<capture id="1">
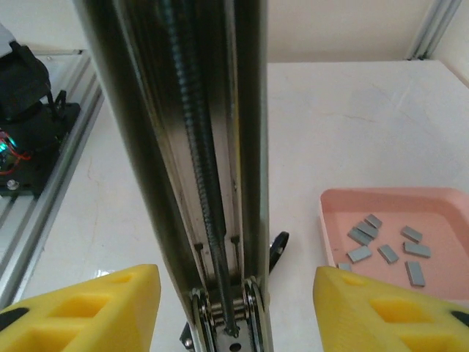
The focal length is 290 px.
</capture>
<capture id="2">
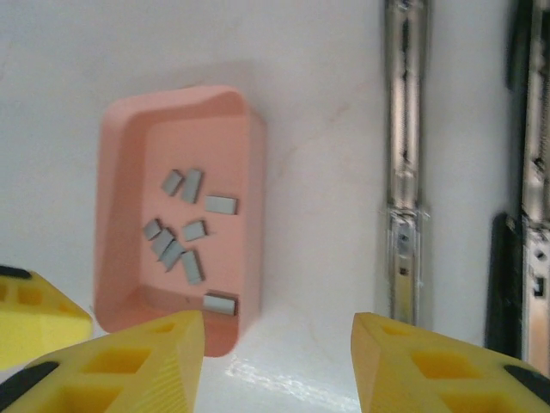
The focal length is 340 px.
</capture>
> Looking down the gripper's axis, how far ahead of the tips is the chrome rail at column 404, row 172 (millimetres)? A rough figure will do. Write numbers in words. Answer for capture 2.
one hundred fifteen millimetres
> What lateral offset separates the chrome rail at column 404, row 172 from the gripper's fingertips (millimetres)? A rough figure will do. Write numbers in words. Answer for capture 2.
right seventy-three millimetres
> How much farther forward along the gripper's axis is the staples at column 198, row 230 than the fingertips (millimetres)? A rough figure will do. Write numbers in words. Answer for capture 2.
one hundred sixty-three millimetres
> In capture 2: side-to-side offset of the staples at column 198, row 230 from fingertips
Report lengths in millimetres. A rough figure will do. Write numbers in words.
left sixty-three millimetres
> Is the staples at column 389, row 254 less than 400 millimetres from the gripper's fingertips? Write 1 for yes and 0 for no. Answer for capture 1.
1
